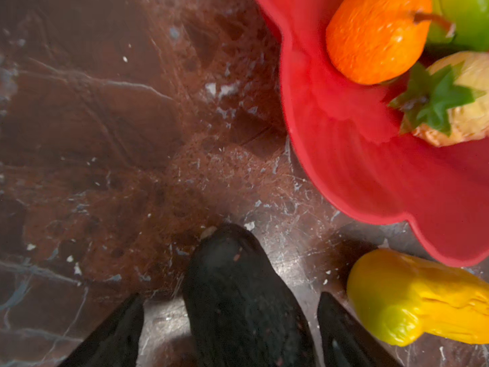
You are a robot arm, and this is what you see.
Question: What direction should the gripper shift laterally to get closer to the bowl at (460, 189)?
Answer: right

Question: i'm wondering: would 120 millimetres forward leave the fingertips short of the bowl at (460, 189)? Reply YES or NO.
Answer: NO

